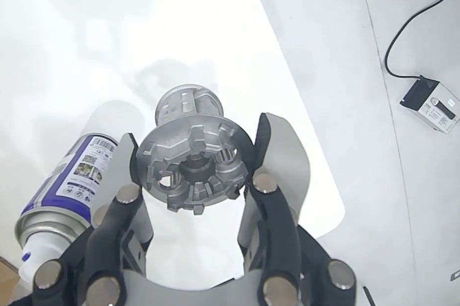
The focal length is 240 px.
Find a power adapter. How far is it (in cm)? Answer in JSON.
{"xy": [435, 106], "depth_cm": 89.1}
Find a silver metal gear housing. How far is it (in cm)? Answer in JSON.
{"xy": [192, 167], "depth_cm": 11.0}
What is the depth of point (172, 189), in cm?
11.1
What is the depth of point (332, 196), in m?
0.257
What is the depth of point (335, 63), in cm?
84.2
